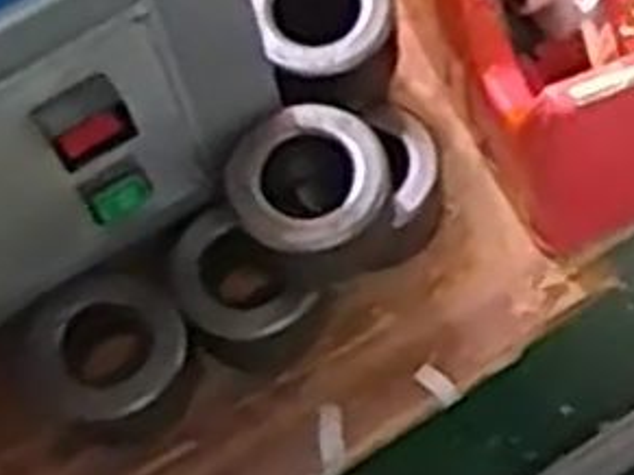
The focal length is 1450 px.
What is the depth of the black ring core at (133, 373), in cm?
56.9
